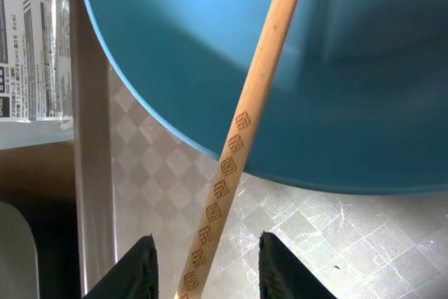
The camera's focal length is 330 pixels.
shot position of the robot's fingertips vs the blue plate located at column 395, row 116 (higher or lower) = lower
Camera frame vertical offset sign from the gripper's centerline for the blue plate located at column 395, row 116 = up
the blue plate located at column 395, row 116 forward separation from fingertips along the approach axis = 3.0 cm
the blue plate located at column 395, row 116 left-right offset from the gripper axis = right by 6.4 cm
